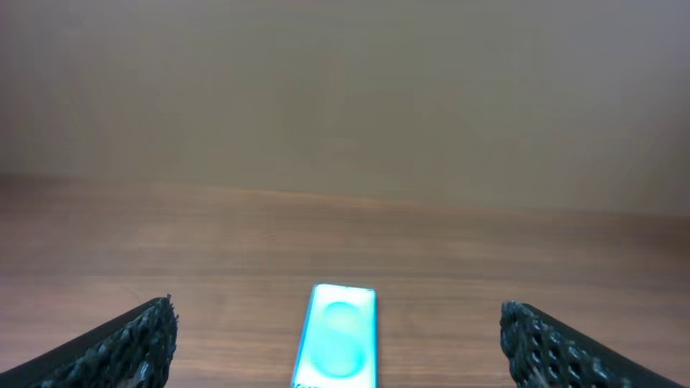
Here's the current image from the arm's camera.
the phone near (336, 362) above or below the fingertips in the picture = below
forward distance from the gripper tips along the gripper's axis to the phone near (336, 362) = 13.6 cm
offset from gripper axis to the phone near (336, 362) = left 0.7 cm, down 19.1 cm
